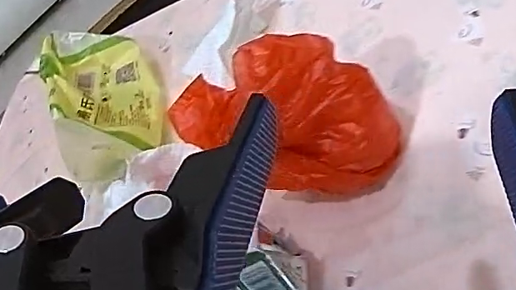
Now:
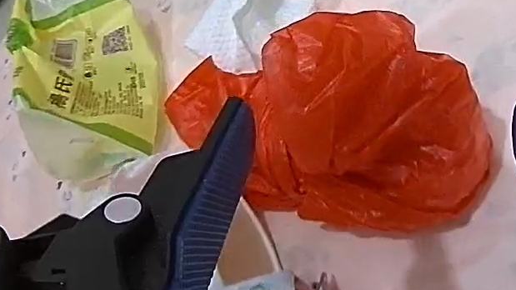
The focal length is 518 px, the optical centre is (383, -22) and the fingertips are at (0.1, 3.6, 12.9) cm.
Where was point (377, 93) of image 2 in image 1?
[303, 85]
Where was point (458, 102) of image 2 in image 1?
[364, 94]
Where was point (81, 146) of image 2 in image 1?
[100, 152]
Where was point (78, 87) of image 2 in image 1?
[98, 107]
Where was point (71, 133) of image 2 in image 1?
[93, 141]
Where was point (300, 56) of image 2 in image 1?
[255, 60]
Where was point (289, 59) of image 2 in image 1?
[249, 62]
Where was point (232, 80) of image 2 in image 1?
[217, 91]
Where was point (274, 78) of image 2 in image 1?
[240, 75]
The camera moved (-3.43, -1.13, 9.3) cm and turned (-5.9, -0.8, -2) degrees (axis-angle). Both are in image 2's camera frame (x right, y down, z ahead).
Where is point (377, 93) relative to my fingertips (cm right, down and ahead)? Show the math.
In image 1: (303, 85)
Lens distortion: small
Corrected for the turn = (303, 85) rotated by (5.9, 0.8, 2) degrees = (309, 28)
Parallax in x = 309 - 377 = -68 px
Pixels from centre = 309 - 383 = -74 px
Depth = (focal length · move right - pixels from centre · move ahead) / parallax = (518 · (-3.43) - (-74) · 9.3) / (-68) = (-1776.74 - (-688.2)) / (-68) = -1088.54 / (-68) = 16.0 cm
Right of the camera = (x - centre x) · depth / focal length = (377 - 383) · 16.0 / 518 = -0.2 cm
Down from the camera = (y - centre y) · depth / focal length = (93 - (-22)) · 16.0 / 518 = 3.6 cm
From the fingertips = (right, down, depth) - fingertips = (-0.2, 3.6, 16.0) - (0.1, 3.6, 12.9) = (-0.3, 0.0, 3.1) cm
Between the fingers? no
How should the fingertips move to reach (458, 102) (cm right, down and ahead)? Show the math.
In image 1: (364, 94)
Lens distortion: small
Corrected for the turn = (364, 94) rotated by (5.9, 0.8, 2) degrees = (368, 38)
Parallax in x = 368 - 458 = -90 px
Pixels from centre = 368 - 383 = -15 px
Depth = (focal length · move right - pixels from centre · move ahead) / parallax = (518 · (-3.43) - (-15) · 9.3) / (-90) = (-1776.74 - (-139.5)) / (-90) = -1637.24 / (-90) = 18.2 cm
Right of the camera ≈ 2.7 cm
Down from the camera ≈ 4.5 cm
From the fingertips = (right, down, depth) - fingertips = (2.7, 4.5, 18.2) - (0.1, 3.6, 12.9) = (2.6, 0.9, 5.3) cm
Between the fingers? no
